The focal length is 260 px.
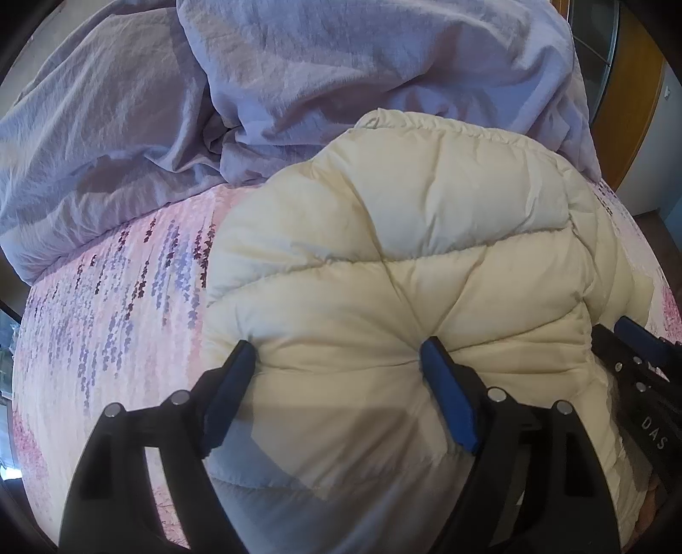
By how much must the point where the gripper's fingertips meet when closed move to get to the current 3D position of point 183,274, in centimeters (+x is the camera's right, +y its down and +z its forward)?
(-14.9, -3.8, 8.7)

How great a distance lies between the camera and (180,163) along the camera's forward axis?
0.248 metres

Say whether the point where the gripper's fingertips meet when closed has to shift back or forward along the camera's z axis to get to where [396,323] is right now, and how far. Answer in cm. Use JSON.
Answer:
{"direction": "back", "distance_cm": 2.3}

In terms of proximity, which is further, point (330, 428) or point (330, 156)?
point (330, 156)

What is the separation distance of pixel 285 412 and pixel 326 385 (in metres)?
0.021

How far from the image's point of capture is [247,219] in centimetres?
12.3

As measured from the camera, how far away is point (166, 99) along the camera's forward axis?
0.192 meters

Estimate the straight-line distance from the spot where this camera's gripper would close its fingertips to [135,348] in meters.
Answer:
0.197

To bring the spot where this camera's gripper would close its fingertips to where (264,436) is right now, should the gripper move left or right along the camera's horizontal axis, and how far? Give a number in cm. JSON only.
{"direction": "left", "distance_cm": 3.1}

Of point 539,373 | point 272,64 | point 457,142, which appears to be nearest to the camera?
point 539,373

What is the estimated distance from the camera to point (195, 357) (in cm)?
17.6

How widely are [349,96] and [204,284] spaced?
226mm

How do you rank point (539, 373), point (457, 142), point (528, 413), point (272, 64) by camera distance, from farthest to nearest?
point (272, 64) → point (457, 142) → point (539, 373) → point (528, 413)

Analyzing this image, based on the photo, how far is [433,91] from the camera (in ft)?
0.738

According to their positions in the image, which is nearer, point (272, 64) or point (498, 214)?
point (498, 214)

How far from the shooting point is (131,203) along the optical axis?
9.91 inches

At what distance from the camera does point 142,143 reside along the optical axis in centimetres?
21.1

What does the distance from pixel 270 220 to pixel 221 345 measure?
0.215 ft

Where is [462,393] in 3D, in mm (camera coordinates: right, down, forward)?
(41, 39, 75)

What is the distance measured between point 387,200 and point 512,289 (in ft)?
0.221

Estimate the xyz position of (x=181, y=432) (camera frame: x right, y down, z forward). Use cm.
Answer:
(-4.5, 4.4, 5.5)

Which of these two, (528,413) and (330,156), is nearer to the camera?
(528,413)

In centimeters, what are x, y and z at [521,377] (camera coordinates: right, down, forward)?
(7.8, 4.3, 8.7)

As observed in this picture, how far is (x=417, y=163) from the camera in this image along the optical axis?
4.16 inches

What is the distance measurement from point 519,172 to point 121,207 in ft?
1.327

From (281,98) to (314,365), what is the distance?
22.1 cm

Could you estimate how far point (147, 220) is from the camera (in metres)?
0.272
